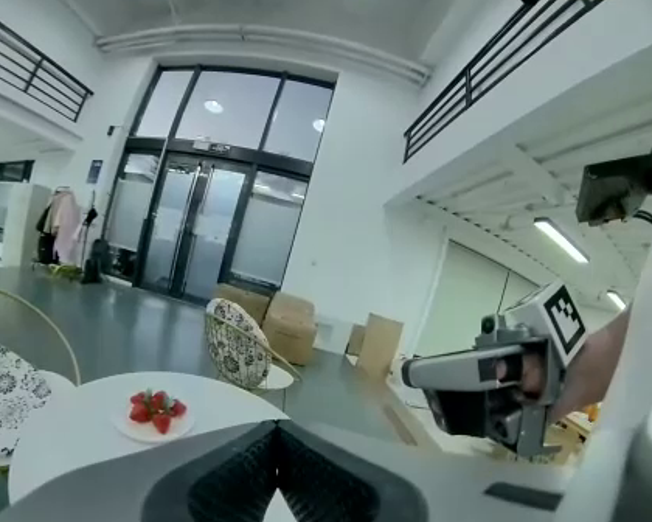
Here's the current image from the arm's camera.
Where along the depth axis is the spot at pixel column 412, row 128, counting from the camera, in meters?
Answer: 3.650 m
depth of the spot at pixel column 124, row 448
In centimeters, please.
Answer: 18.5 cm
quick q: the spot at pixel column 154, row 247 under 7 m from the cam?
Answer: yes
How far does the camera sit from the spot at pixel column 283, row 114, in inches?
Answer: 152.9 in
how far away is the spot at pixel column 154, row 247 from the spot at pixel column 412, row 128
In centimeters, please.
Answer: 465.8 cm
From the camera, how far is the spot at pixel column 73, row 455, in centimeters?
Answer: 12.4 cm
